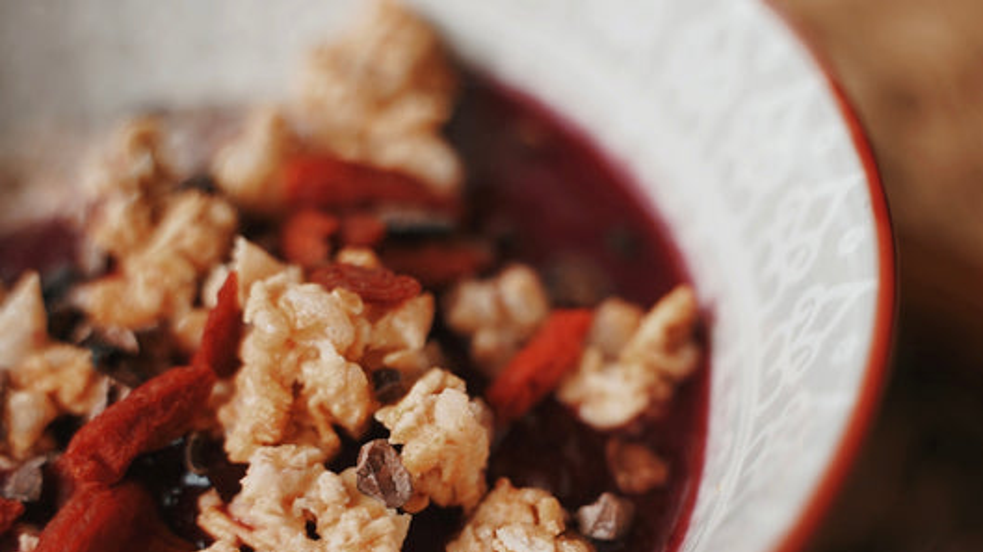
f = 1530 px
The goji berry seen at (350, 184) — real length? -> About 1.9 cm, I think.
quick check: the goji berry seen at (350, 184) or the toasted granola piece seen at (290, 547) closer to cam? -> The toasted granola piece.
